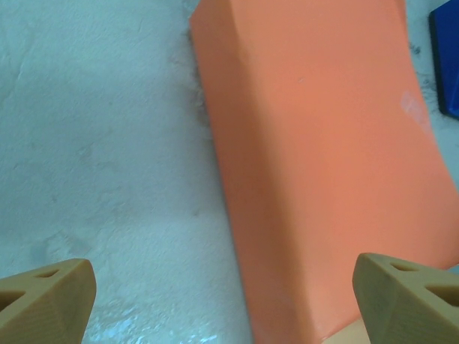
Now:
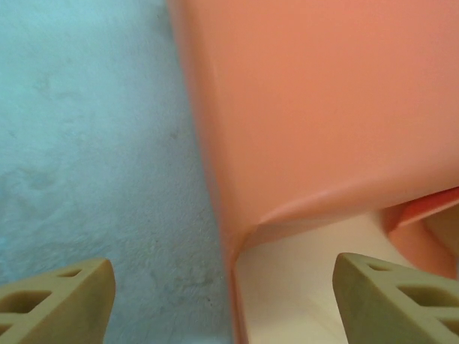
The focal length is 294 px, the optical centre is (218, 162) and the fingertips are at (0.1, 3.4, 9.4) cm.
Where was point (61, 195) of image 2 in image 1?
[99, 262]
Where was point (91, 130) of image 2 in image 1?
[127, 202]
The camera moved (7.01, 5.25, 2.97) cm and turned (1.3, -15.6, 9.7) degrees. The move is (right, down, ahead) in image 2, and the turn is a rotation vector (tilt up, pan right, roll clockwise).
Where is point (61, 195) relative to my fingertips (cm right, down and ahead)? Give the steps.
In image 1: (99, 262)
Lens distortion: small
Corrected for the turn = (99, 262) rotated by (-1.3, 15.6, -9.7) degrees = (202, 274)
Disparity in x = 202 - 61 = 141 px
Pixels from centre = 202 - 218 = -16 px
Depth = (focal length * move right - pixels from centre * move ahead) / disparity = (294 * 7.01 - (-16) * 2.97) / 141 = (2060.94 - (-47.52)) / 141 = 2108.46 / 141 = 15.0 cm
Right of the camera = (x - centre x) * depth / focal length = (61 - 218) * 15.0 / 294 = -8.0 cm
Down from the camera = (y - centre y) * depth / focal length = (195 - 162) * 15.0 / 294 = 1.7 cm
From the fingertips = (right, down, depth) - fingertips = (-8.0, 1.7, 15.0) - (0.1, 3.4, 9.4) = (-8.1, -1.7, 5.6) cm
Is that point where the fingertips would close? no
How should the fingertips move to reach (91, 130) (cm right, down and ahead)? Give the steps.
In image 1: (127, 202)
Lens distortion: small
Corrected for the turn = (127, 202) rotated by (-1.3, 15.6, -9.7) degrees = (217, 215)
Disparity in x = 217 - 91 = 126 px
Pixels from centre = 217 - 218 = -1 px
Depth = (focal length * move right - pixels from centre * move ahead) / disparity = (294 * 7.01 - (-1) * 2.97) / 126 = (2060.94 - (-2.97)) / 126 = 2063.91 / 126 = 16.4 cm
Right of the camera = (x - centre x) * depth / focal length = (91 - 218) * 16.4 / 294 = -7.1 cm
Down from the camera = (y - centre y) * depth / focal length = (130 - 162) * 16.4 / 294 = -1.8 cm
From the fingertips = (right, down, depth) - fingertips = (-7.1, -1.8, 16.4) - (0.1, 3.4, 9.4) = (-7.2, -5.2, 7.0) cm
Is that point where the fingertips would close? no
